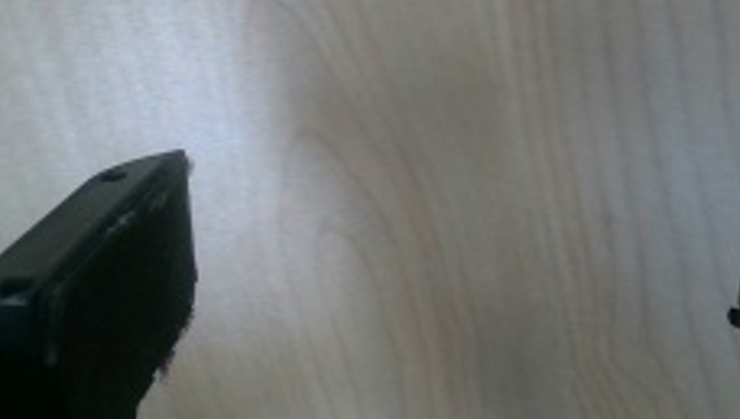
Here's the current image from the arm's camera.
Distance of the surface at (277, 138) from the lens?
6.0 inches
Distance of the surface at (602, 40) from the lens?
5.7 inches
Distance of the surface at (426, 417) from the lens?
6.6 inches
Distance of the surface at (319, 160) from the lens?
6.0 inches
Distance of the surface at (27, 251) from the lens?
2.9 inches
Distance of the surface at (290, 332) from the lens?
6.4 inches
